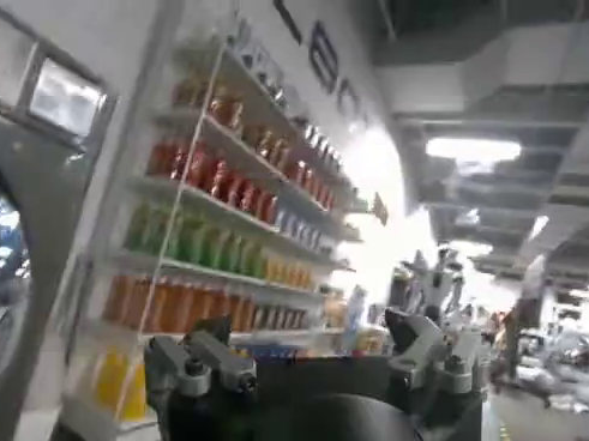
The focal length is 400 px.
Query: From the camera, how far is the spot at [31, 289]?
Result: 64.5 cm
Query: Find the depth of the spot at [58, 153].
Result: 64.4 cm
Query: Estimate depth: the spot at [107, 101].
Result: 69.9 cm
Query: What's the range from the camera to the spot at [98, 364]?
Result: 154.4 cm
